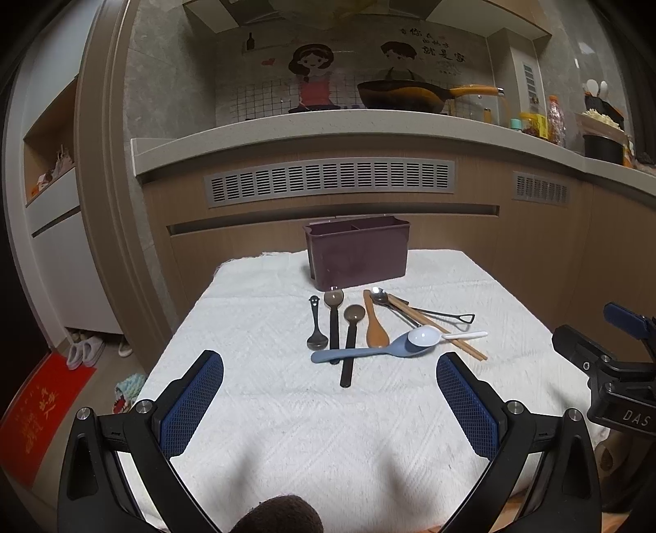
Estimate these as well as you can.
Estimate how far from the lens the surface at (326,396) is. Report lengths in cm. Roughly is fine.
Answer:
24
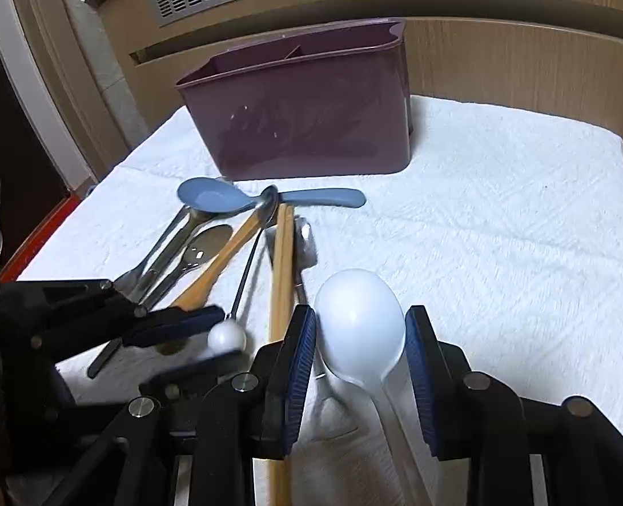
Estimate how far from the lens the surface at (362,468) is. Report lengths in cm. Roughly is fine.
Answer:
14
